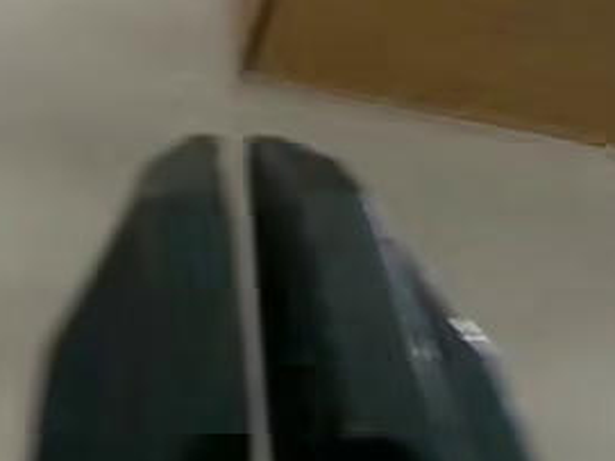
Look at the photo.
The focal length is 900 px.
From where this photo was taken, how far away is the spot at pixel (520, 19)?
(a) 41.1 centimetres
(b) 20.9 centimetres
b

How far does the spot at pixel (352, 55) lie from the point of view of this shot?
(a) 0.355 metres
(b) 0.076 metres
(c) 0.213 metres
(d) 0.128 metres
c

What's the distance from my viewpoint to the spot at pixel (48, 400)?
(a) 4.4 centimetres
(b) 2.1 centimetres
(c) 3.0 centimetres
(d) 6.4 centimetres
d

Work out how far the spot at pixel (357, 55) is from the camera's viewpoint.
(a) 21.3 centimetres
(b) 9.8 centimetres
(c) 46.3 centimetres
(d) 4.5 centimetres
a

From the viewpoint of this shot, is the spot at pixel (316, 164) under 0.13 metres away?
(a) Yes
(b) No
a

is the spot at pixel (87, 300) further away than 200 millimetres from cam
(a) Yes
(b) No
b

